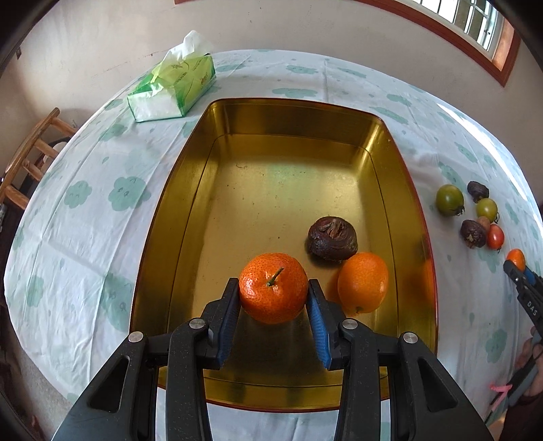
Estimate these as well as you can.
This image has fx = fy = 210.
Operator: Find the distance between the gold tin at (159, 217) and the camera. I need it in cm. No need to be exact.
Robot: Around 12 cm.
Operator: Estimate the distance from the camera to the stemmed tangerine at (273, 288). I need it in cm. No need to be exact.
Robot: Around 10 cm.
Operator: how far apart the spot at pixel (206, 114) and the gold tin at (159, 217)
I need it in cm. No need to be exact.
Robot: Around 11 cm.
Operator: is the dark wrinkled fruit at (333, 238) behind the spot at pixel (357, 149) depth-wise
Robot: Nope.
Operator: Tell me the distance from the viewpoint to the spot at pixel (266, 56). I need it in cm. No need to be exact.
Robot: Around 36 cm.
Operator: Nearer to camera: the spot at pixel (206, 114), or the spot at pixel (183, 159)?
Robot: The spot at pixel (183, 159).
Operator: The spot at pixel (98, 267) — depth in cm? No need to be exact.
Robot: Around 14 cm.
